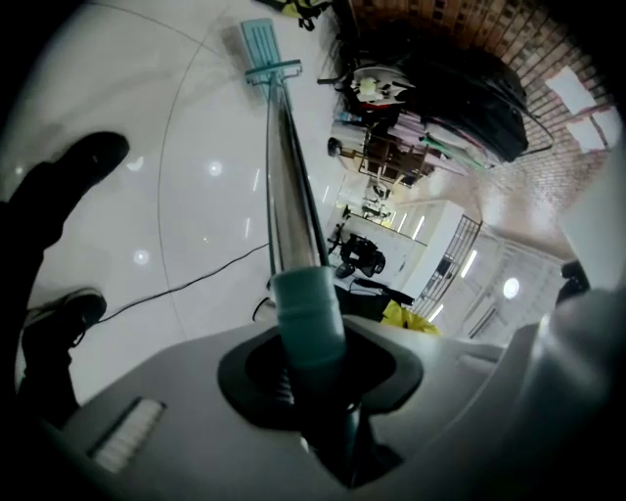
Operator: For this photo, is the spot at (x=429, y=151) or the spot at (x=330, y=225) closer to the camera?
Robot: spot at (x=429, y=151)
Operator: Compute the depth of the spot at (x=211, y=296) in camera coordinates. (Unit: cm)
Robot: 59.4
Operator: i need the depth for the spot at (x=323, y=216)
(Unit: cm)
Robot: 177.6
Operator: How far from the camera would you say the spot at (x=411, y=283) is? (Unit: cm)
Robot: 380.3
